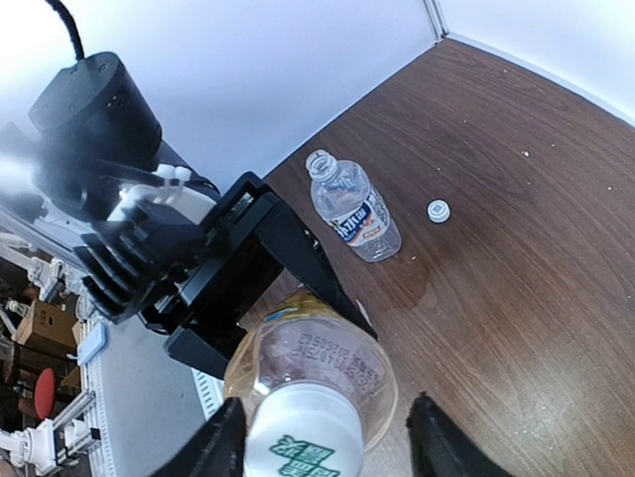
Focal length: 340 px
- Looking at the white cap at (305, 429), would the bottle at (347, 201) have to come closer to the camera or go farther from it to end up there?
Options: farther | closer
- closer
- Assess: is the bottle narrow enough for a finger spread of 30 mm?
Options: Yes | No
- No
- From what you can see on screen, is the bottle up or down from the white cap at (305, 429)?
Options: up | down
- up
